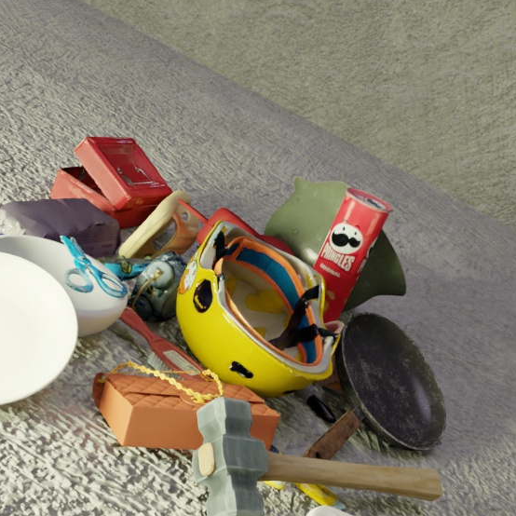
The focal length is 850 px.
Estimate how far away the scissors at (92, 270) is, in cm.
101.4
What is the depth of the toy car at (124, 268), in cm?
115.4
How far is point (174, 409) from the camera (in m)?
0.881
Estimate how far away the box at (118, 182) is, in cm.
138.1
